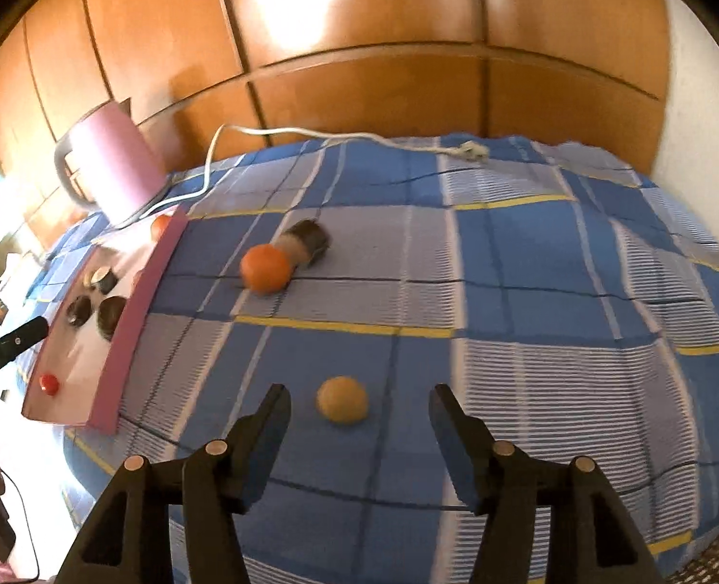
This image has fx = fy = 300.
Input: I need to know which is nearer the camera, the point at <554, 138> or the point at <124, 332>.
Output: The point at <124, 332>, by the look of it.
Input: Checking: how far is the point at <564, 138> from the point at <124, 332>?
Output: That's roughly 65.6 centimeters.
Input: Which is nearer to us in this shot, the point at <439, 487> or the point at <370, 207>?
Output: The point at <439, 487> is nearer the lens.
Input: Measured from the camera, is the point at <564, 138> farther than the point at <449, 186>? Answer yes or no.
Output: Yes
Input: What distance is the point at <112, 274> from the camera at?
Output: Maybe 27.9 centimeters.
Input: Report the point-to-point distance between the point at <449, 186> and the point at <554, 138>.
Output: Best guess: 29.7 centimeters.
